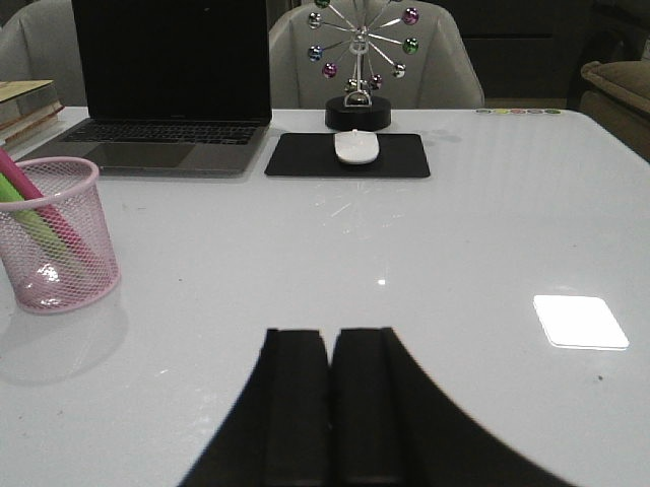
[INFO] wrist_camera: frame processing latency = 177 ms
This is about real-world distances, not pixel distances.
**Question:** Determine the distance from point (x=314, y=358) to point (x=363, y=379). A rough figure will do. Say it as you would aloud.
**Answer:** One centimetre

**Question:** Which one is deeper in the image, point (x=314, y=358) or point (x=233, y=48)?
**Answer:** Point (x=233, y=48)

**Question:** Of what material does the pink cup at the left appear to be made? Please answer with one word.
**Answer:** Mesh

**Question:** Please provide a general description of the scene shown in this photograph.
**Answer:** The photograph shows a glossy white table holding an open laptop, a white mouse on a black mat, and a pink mesh cup with pens or markers in it. A decorative piece with colourful balls on thin metal rods stands behind the mouse, and a stack of books is partly visible at the left. Two dark gripper fingers extend into view from the bottom, and grey seating is visible in the background.

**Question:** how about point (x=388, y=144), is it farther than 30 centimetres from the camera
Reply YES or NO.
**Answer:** YES

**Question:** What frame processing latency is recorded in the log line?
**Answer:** The recorded frame processing latency is 177 ms.

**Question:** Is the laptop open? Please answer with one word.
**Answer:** Yes

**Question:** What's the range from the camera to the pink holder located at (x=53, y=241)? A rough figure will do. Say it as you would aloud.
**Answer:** Thirty-seven centimetres

